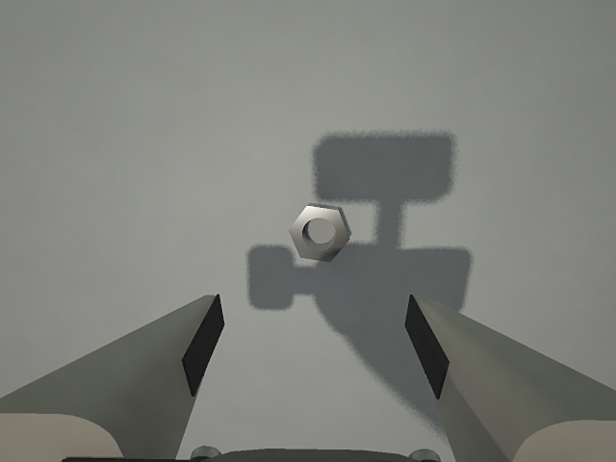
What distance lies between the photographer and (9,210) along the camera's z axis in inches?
7.55

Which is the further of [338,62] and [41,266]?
[41,266]

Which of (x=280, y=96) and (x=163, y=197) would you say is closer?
(x=280, y=96)

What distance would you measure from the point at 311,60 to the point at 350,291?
14.5 cm

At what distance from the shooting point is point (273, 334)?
7.64 inches

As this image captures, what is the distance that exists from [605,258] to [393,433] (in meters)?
0.19

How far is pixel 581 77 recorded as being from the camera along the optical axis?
0.468 ft

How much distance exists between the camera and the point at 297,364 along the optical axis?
7.78 inches

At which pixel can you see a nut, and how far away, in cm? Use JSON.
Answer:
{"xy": [314, 247], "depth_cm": 16.4}

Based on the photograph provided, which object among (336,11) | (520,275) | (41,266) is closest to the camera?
(336,11)

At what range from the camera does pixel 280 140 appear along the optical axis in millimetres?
164

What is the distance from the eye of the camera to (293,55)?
0.15 meters

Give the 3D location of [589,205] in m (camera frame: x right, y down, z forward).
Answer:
(0.166, -0.015, 0.156)

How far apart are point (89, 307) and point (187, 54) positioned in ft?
0.64

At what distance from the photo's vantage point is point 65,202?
0.19 meters

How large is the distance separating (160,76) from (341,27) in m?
0.11

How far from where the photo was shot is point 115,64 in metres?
0.16

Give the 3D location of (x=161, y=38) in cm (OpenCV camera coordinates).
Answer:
(-8.7, -11.5, 15.8)
